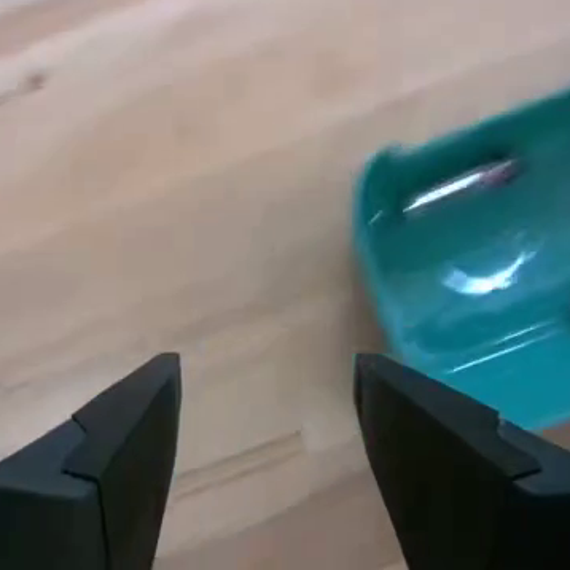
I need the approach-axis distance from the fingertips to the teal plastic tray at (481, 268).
about 12.0 centimeters
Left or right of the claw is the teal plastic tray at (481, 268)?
right
